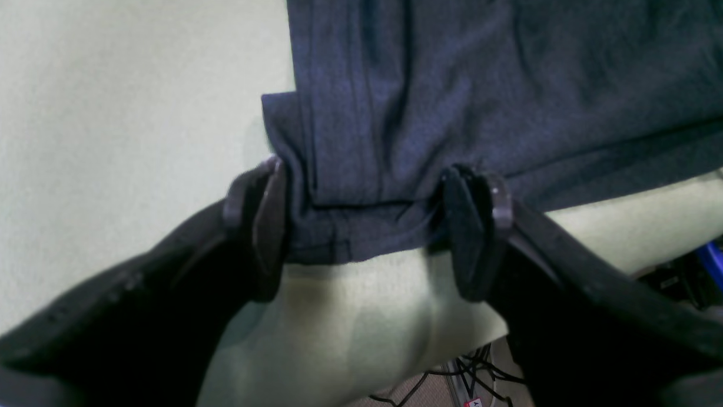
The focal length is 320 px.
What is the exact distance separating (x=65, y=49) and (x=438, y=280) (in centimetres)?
15.0

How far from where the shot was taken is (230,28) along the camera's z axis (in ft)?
0.386

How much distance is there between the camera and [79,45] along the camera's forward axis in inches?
4.30

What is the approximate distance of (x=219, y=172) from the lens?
0.111 m

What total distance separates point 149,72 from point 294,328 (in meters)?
0.101

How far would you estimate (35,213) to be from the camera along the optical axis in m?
0.101

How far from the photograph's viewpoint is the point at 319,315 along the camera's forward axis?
110mm

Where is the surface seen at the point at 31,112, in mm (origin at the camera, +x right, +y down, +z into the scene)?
(-106, -29, 104)

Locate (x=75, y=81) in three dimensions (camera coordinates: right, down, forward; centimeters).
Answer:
(-9.5, -4.0, 10.8)

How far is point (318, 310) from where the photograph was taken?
0.360 ft

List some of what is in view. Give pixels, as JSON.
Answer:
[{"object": "T-shirt", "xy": [459, 80]}]

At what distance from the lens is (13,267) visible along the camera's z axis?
98 mm

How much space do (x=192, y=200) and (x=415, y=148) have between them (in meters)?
0.078

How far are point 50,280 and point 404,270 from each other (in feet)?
0.366

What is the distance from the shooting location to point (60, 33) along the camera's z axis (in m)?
0.109
